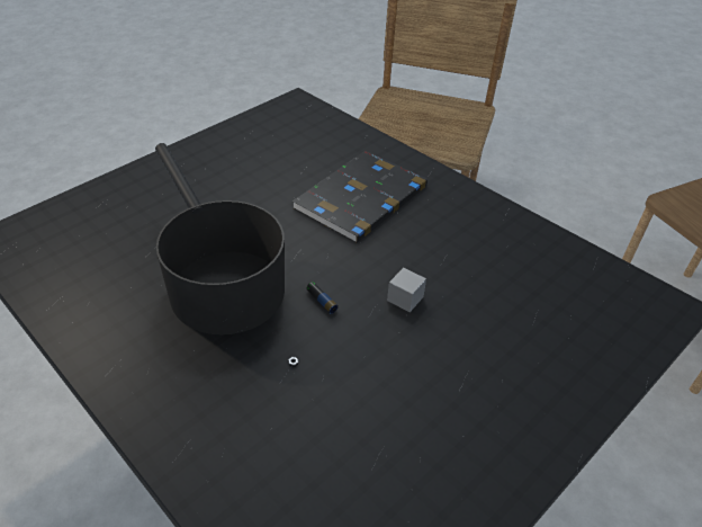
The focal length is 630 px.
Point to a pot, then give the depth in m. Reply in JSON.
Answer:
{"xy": [221, 257], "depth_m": 1.114}

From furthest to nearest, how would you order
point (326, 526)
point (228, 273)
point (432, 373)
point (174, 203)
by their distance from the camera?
point (174, 203) > point (228, 273) > point (432, 373) > point (326, 526)

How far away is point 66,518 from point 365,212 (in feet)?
3.799

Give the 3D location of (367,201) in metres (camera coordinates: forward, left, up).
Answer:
(1.226, -0.031, 0.120)

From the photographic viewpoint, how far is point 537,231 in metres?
1.205

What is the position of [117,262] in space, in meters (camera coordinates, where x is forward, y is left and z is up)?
(1.098, 0.414, 0.001)

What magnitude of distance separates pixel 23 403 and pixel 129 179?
0.986 metres

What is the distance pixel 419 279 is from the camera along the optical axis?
1036 mm

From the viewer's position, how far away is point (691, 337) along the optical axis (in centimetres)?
103.2

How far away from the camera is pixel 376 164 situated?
1.315 m

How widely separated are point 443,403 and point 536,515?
0.186m

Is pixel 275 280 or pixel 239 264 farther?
pixel 239 264

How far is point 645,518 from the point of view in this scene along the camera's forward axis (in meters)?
1.703

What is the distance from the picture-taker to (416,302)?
1050 millimetres

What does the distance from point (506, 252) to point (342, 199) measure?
31.9 cm

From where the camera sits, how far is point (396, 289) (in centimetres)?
102.9

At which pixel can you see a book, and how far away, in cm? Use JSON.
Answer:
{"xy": [360, 195], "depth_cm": 123.8}

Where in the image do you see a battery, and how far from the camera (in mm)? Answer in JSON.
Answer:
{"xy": [322, 297], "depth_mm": 1034}

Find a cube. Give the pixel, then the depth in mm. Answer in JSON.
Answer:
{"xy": [406, 289], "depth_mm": 1018}

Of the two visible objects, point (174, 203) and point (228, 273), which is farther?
point (174, 203)

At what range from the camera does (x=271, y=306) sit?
3.307ft
